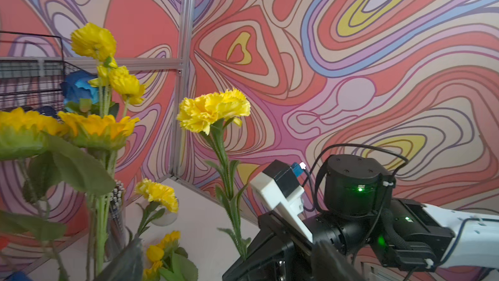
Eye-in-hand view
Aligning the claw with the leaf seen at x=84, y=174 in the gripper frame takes 0.168 metres to the left and 0.068 metres down.
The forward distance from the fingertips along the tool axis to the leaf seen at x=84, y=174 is 0.140 metres.
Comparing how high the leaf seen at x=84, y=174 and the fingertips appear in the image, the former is higher.
